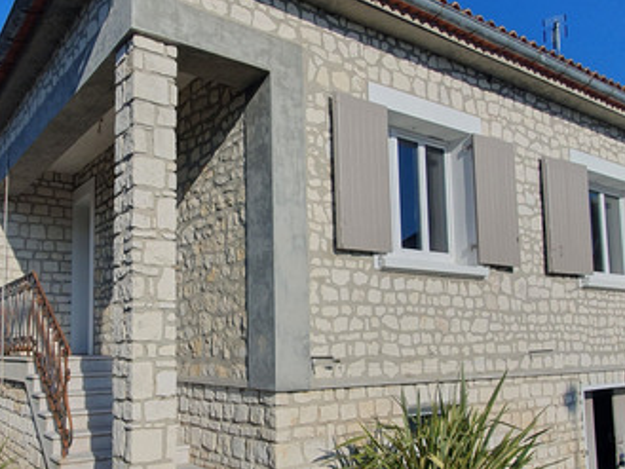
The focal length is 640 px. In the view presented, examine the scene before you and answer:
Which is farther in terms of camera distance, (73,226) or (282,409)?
(73,226)

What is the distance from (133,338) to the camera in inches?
175

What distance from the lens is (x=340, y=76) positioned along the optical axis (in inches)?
242

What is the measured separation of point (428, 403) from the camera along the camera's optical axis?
642cm

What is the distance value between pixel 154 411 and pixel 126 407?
0.21 m

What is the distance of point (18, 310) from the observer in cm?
749

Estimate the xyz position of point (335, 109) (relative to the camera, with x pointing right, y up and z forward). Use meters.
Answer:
(0.17, 1.12, 5.92)

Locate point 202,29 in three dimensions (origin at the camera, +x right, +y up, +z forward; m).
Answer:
(-0.90, 1.63, 5.12)

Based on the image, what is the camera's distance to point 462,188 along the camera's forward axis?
7299 mm

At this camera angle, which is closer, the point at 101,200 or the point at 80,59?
the point at 80,59

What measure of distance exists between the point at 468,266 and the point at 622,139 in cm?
442

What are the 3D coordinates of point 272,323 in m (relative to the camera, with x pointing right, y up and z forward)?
(-0.34, -0.73, 5.15)

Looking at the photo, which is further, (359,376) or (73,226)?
(73,226)

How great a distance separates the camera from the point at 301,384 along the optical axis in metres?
5.27

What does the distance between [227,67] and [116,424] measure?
3037mm

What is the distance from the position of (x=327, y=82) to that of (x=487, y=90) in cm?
249

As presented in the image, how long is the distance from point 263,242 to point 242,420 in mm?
1588

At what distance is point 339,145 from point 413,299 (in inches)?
66.2

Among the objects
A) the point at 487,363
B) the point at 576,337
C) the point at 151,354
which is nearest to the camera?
the point at 151,354

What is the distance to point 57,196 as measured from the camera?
971 centimetres

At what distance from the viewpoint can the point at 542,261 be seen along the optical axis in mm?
8116

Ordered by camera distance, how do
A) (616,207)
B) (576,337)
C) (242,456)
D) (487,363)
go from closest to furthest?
(242,456)
(487,363)
(576,337)
(616,207)

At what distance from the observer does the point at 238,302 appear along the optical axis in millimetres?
5593
